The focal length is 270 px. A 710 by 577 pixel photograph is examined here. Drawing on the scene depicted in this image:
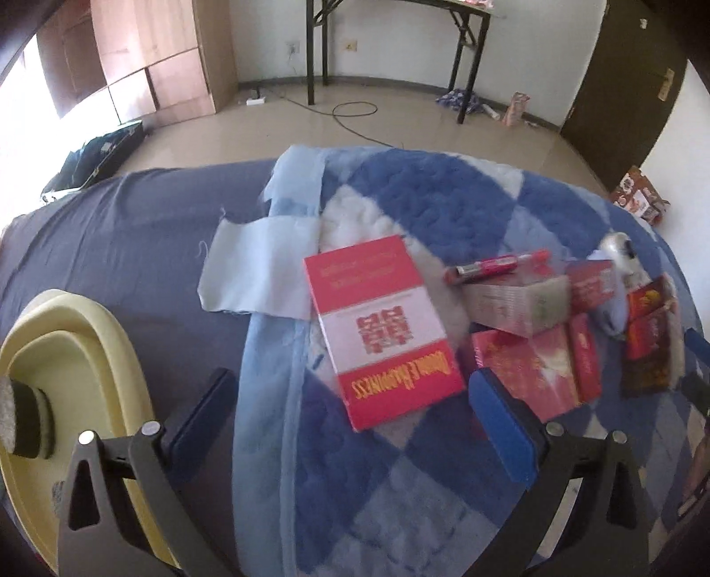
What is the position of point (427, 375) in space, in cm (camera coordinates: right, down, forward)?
(3.2, 3.6, 11.0)

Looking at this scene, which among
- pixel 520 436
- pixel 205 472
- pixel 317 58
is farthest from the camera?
pixel 317 58

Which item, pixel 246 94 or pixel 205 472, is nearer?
pixel 205 472

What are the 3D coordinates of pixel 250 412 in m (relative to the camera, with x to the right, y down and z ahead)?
(-0.049, 0.057, 0.115)

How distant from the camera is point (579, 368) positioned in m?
0.10

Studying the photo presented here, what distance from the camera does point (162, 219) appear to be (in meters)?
0.17

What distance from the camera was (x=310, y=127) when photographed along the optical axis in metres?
1.01

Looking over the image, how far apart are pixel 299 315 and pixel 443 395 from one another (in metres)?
0.08

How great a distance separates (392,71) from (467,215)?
1639mm

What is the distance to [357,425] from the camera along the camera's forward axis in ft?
0.33

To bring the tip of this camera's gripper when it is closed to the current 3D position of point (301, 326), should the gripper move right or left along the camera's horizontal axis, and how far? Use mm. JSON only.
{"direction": "left", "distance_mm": 26}

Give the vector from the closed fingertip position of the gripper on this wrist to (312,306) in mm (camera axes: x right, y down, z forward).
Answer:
(-21, -27, 8)

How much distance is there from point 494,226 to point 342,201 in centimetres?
10.6

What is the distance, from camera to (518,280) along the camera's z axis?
113 millimetres

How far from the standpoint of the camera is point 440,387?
4.28 inches

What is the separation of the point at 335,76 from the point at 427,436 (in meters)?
1.77

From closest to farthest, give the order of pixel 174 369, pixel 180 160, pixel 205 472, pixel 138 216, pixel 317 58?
1. pixel 205 472
2. pixel 174 369
3. pixel 138 216
4. pixel 180 160
5. pixel 317 58

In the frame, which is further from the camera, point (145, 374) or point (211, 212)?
point (211, 212)

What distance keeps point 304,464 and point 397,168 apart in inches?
7.54

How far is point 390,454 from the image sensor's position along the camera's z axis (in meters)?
0.11

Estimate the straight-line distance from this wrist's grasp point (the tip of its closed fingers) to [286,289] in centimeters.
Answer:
5.1

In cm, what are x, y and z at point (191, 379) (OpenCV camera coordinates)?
(-8.6, 4.6, 12.0)

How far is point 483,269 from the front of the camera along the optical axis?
0.14 metres

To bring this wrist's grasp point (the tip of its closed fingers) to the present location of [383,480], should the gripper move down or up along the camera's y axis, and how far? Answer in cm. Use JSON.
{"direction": "down", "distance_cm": 5.3}

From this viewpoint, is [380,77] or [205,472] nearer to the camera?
[205,472]

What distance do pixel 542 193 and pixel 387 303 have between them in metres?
0.19

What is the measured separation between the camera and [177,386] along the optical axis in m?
0.12
